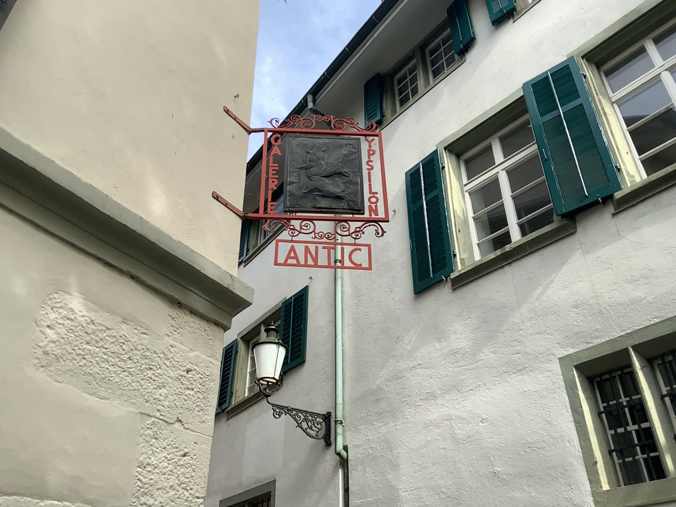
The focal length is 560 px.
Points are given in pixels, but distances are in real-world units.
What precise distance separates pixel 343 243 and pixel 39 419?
1467mm

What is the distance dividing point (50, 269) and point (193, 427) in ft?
2.44

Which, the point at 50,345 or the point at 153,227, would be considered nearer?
the point at 50,345

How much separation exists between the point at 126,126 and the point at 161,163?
19cm

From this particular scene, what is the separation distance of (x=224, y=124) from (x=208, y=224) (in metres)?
0.64

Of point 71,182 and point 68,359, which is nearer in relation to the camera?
point 68,359

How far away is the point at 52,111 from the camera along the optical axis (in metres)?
1.93

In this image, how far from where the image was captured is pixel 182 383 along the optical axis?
2.04 metres

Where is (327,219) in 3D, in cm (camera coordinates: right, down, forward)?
(-2, -16, 266)

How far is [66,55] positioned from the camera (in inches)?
81.2

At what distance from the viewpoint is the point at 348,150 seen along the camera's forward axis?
2.89 meters

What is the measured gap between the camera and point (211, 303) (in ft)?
7.48

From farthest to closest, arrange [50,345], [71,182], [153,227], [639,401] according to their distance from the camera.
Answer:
[639,401], [153,227], [71,182], [50,345]

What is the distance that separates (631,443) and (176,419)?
12.6 ft

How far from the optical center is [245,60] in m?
3.15

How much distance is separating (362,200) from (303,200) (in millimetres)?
283

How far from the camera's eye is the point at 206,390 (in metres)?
2.12

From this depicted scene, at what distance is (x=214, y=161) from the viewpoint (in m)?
2.63

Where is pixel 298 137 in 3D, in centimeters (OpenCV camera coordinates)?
(-18, -61, 294)

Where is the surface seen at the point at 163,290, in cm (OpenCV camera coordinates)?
(-63, 14, 209)

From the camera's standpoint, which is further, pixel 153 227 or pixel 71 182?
pixel 153 227

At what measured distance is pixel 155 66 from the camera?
248 cm

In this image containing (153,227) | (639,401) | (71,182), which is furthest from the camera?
(639,401)
